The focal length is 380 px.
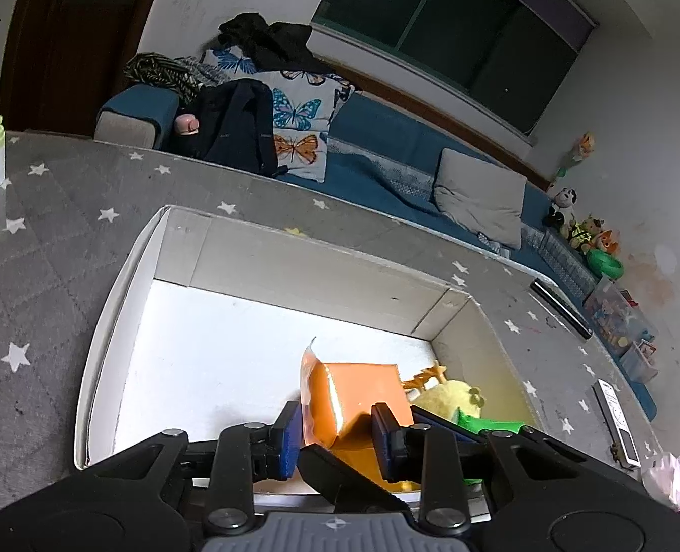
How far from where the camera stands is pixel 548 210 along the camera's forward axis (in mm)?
2300

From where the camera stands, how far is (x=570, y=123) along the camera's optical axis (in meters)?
2.371

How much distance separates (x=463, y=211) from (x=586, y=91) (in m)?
1.756

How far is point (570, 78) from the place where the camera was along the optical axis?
2387mm

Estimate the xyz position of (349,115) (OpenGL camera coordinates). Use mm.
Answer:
(48, 805, -1744)

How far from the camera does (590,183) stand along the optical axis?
2.163m

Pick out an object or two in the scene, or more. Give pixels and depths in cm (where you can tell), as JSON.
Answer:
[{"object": "pink bag", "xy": [670, 473]}, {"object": "remote", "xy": [617, 420], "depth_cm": 40.5}, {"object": "yellow plush toy", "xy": [456, 393], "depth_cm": 24.2}, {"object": "orange packet", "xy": [360, 389], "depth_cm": 17.1}, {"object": "green packet", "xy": [485, 427]}, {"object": "white box", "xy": [114, 320], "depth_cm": 15.2}]

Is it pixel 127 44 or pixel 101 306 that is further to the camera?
pixel 127 44

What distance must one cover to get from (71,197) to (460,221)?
6.116 feet

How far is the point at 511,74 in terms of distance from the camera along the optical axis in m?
2.453

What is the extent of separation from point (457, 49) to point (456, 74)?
0.201 meters

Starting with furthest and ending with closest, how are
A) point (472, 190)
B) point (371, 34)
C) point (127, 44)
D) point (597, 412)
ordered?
point (371, 34) > point (472, 190) > point (127, 44) > point (597, 412)

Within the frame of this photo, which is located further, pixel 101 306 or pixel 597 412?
pixel 597 412

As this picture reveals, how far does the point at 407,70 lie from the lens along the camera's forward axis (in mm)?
2201

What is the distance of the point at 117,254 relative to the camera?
11.24 inches

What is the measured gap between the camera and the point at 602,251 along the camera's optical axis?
6.406 ft

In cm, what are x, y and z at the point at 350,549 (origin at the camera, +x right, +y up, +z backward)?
(0.2, -4.4, -4.9)

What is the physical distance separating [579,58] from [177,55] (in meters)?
3.008
